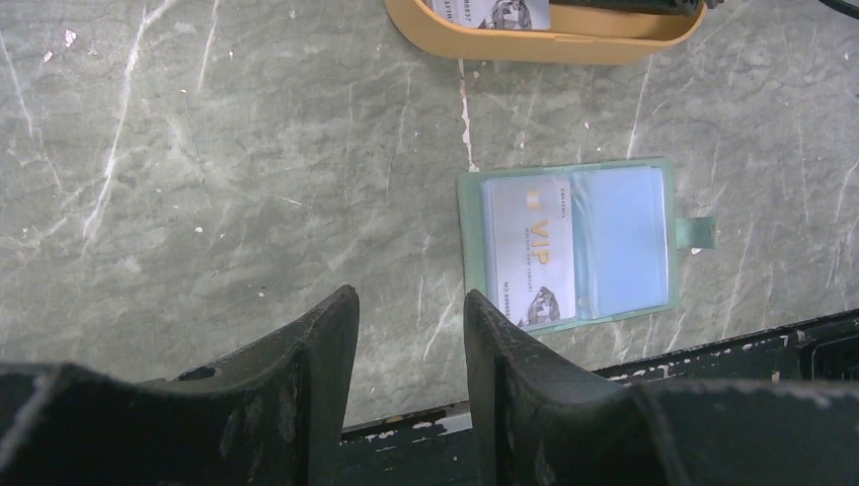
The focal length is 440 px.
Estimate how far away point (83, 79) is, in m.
0.200
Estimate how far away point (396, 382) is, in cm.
25.2
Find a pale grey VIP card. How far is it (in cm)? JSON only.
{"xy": [529, 225], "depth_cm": 25.9}
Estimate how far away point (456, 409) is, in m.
0.265
